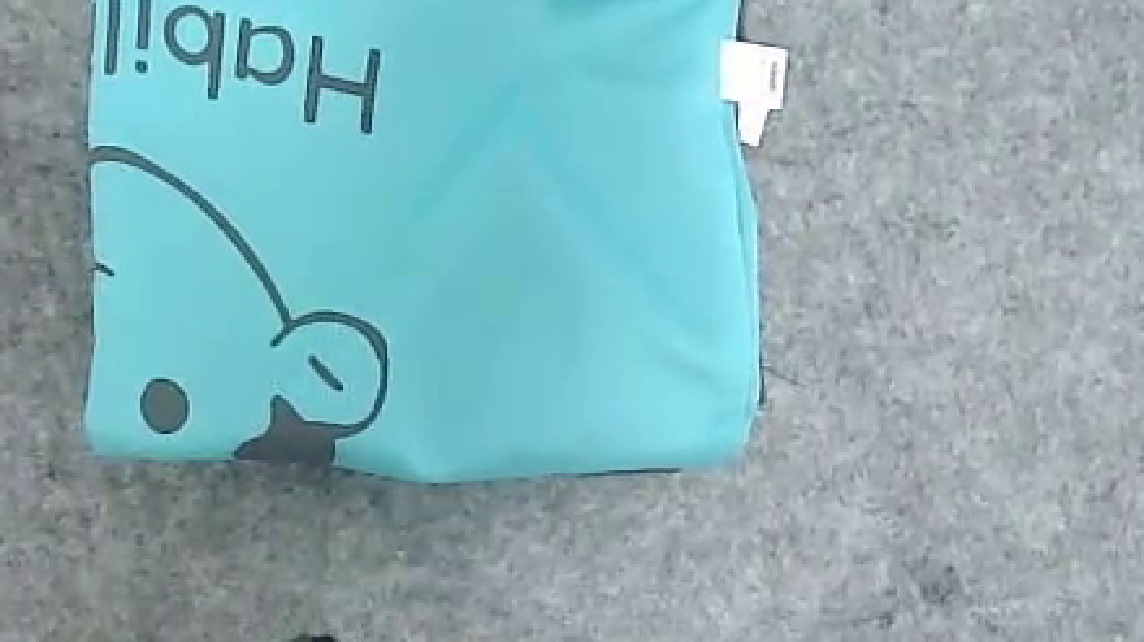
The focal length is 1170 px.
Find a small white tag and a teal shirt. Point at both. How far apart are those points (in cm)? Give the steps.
Small white tag: at (750, 68), depth ≈ 26.2 cm
Teal shirt: at (422, 178), depth ≈ 26.3 cm
Difference across the image ≈ 7.7 cm
Depth difference = 26.3 - 26.2 = 0.1 cm
Total distance = √(difference across the image² + depth difference²) = √(7.7² + 0.1²) = 7.7 cm
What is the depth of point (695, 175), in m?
0.26
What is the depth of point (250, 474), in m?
0.28
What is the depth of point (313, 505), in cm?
28.4
